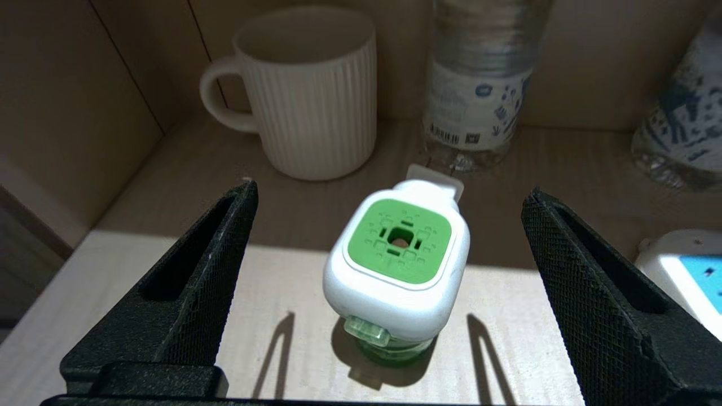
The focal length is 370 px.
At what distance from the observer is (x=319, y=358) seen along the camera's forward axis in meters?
0.191

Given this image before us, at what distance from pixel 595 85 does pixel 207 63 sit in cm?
31.3

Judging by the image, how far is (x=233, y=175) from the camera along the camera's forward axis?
0.919 feet

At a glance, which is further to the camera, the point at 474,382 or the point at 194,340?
the point at 474,382

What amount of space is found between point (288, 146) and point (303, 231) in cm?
6.1

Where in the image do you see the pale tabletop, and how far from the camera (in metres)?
[271, 361], 0.190 metres

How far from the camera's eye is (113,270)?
0.748 feet

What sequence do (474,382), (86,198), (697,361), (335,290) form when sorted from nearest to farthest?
(697,361) < (335,290) < (474,382) < (86,198)

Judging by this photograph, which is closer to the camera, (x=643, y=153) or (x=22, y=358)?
(x=22, y=358)

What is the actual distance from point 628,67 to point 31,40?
388 mm

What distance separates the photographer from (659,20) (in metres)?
0.239

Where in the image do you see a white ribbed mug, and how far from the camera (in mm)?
[307, 91], 224 mm

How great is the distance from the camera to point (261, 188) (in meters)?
0.272

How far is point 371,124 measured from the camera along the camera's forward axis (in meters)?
0.273

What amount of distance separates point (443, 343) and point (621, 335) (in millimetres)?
128

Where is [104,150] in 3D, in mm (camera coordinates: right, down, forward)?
(-187, -42, 267)

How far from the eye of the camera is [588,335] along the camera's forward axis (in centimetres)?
8.6

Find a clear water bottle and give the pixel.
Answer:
[479, 84]

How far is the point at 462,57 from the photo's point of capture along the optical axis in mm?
220

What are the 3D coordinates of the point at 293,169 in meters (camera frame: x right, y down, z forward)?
(-0.049, -0.028, 0.268)
